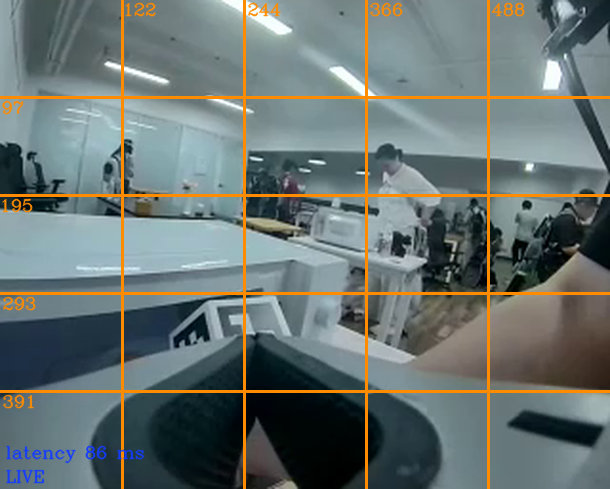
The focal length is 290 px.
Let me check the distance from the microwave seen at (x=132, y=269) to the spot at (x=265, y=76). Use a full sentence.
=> The distance of the microwave seen at (x=132, y=269) from the spot at (x=265, y=76) is about 5.91 metres.
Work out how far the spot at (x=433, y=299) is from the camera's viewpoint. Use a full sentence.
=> The range from the camera to the spot at (x=433, y=299) is 3.70 metres.
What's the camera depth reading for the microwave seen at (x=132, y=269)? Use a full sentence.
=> The z-distance from the camera to the microwave seen at (x=132, y=269) is 0.20 metres.
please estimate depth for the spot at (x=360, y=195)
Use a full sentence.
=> In this image, the depth of the spot at (x=360, y=195) is roughly 5.60 metres.
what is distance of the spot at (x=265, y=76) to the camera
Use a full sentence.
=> The spot at (x=265, y=76) appears at a camera distance of 5.06 metres.
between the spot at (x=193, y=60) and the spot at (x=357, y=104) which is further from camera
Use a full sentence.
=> Between the spot at (x=193, y=60) and the spot at (x=357, y=104), the greater distance from the camera belongs to the spot at (x=357, y=104).
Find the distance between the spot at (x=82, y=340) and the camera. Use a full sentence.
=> The distance between the lens and the spot at (x=82, y=340) is 0.20 metres.
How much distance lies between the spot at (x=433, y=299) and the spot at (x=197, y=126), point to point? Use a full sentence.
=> A straight line from the spot at (x=433, y=299) to the spot at (x=197, y=126) would be 4.72 metres long.
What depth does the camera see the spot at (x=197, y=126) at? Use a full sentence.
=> The spot at (x=197, y=126) is at a depth of 4.74 metres.
